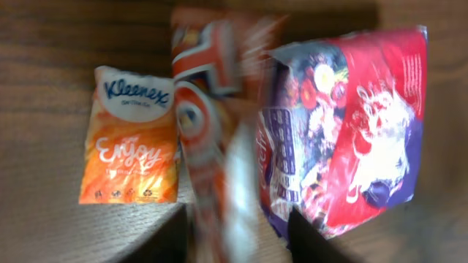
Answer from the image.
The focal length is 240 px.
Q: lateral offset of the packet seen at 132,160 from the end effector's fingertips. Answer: 5.4 cm left.
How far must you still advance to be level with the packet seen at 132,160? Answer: 3.4 cm.
